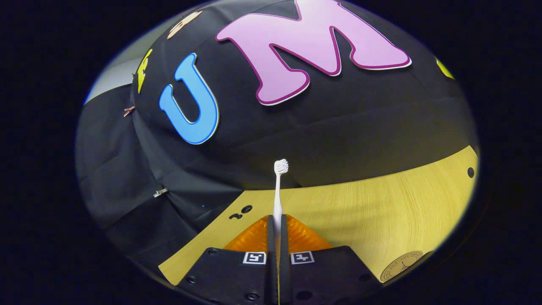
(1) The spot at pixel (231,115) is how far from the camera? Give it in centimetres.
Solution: 34.0 cm
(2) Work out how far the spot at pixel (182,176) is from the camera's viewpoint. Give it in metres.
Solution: 0.620 m
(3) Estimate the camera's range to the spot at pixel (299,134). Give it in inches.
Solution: 12.6 in
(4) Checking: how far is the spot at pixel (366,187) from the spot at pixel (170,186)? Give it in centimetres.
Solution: 96.7 cm
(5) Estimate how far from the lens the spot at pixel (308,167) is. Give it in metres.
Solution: 0.388 m
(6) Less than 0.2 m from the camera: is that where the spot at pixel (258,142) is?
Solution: No
